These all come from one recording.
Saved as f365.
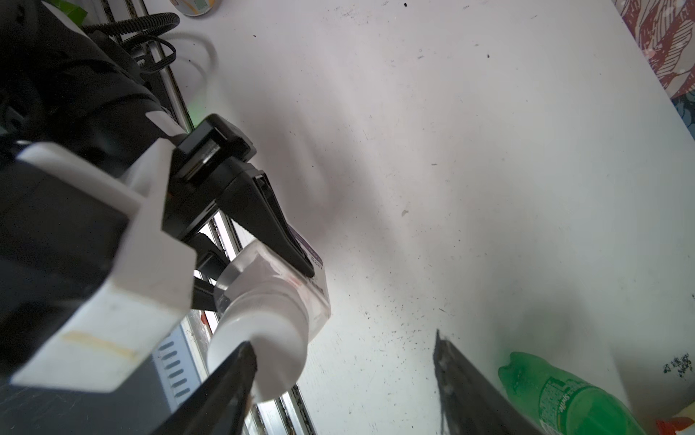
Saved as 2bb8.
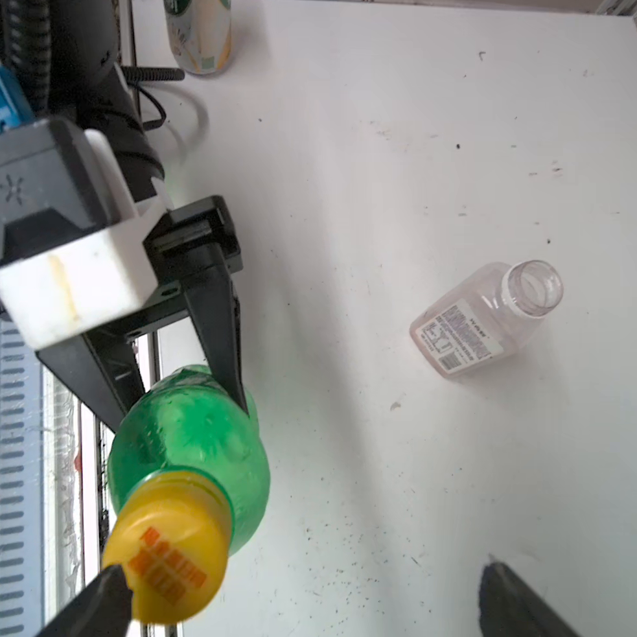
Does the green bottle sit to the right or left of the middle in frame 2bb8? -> Left
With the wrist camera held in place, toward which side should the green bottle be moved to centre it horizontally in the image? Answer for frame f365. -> Left
